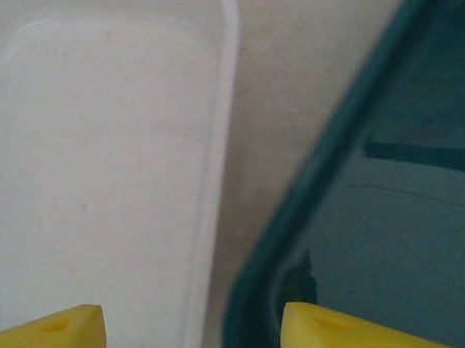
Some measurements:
How much space is there between your fingertips and the white container seen at (48, 109)? Answer: 172 millimeters
